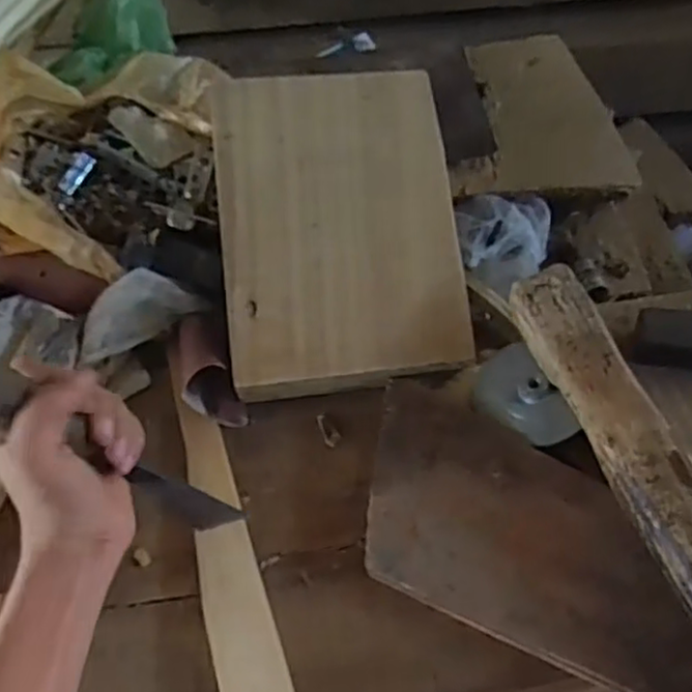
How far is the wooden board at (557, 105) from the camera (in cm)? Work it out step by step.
Edge pixels: (451, 175), (640, 176)
Actual size ≈ 19.3 cm
Apparent size = √((640 - 451)² + (176 - 175)²) = 189 px
Focal length ≈ 710 px
Depth = focal length × actual size / apparent size = 710 × 19.3 / 189 = 72.5 cm
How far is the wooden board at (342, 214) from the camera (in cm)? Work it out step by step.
Edge pixels: (342, 73), (342, 388)
Actual size ≈ 26.1 cm
Apparent size = 388 - 73 = 315 px
Depth = focal length × actual size / apparent size = 710 × 26.1 / 315 = 58.8 cm
